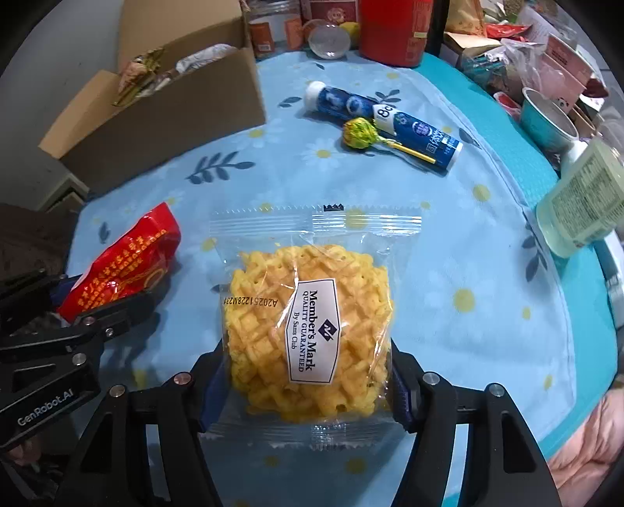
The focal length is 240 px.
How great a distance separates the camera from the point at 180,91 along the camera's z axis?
136mm

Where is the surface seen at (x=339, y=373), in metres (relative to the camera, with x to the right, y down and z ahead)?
(0.012, 0.039, 0.080)

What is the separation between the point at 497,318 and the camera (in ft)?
0.382

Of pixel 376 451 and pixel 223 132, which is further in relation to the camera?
pixel 223 132

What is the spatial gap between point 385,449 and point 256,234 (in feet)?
0.452

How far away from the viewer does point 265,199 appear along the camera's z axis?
167 millimetres

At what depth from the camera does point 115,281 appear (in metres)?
0.101

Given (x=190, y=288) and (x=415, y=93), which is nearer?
(x=190, y=288)

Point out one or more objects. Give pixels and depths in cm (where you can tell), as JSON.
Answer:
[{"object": "red canister", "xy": [394, 31]}, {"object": "smooth blue tube", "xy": [384, 124], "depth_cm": 15.9}, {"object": "lollipop", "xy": [360, 134], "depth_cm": 16.0}, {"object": "soft blue cloth", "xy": [448, 242], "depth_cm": 14.0}, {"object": "open corrugated cardboard box", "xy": [175, 116], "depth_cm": 15.8}]

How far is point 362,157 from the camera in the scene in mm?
172

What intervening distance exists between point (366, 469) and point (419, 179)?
0.199 metres

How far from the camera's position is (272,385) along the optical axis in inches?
3.26

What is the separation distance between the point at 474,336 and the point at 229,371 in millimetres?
137

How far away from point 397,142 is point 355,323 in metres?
0.148

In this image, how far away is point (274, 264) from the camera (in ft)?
0.349

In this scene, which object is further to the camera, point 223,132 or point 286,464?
point 223,132

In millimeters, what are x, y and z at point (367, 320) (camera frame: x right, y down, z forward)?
(23, 21, 88)

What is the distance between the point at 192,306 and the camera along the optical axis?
144mm
